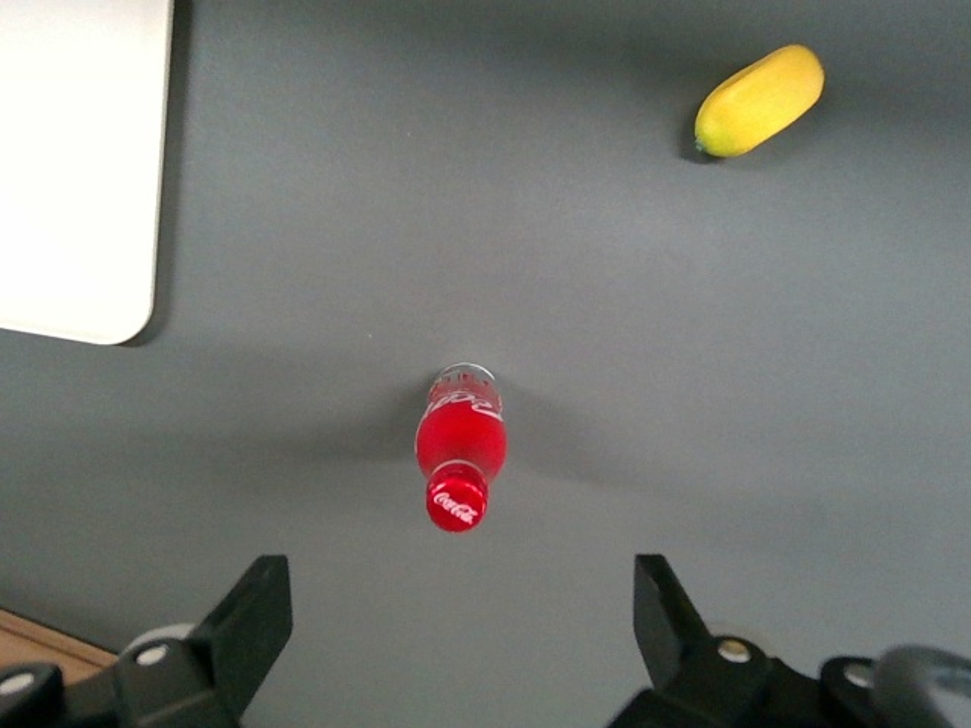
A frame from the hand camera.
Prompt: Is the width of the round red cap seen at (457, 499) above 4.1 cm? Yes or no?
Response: no

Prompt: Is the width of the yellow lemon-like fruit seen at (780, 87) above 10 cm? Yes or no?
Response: no

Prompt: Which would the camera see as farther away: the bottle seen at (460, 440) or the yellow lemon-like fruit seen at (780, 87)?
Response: the yellow lemon-like fruit

